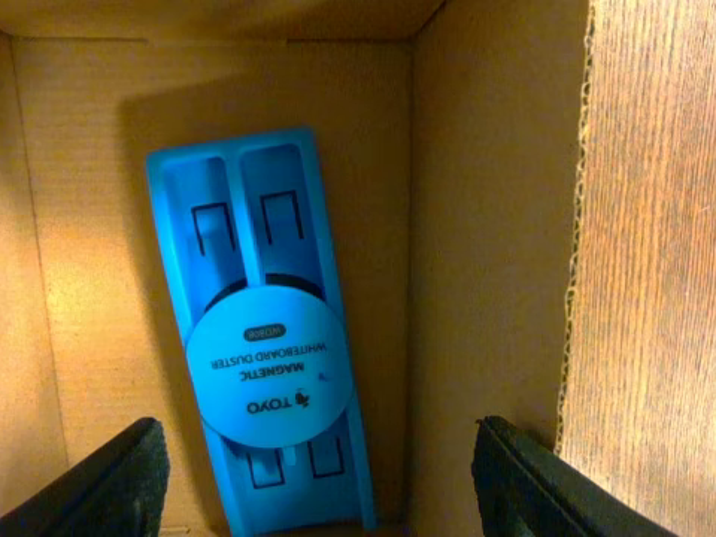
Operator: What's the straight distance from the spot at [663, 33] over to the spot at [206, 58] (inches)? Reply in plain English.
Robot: Roughly 6.2 in.
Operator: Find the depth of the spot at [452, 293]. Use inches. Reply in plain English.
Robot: Depth: 5.7 in.
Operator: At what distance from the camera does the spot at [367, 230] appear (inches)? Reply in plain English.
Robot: The spot at [367, 230] sits about 6.9 in away.
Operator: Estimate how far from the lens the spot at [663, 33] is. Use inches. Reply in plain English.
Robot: Approximately 6.9 in.
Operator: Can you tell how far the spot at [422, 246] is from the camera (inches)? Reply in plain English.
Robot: The depth is 6.5 in.
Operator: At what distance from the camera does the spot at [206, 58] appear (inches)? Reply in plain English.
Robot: I'd say 6.1 in.
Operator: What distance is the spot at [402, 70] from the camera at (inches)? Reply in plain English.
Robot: That's 6.5 in.
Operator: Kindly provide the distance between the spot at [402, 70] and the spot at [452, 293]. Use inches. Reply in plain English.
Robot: Somewhere around 3.1 in.
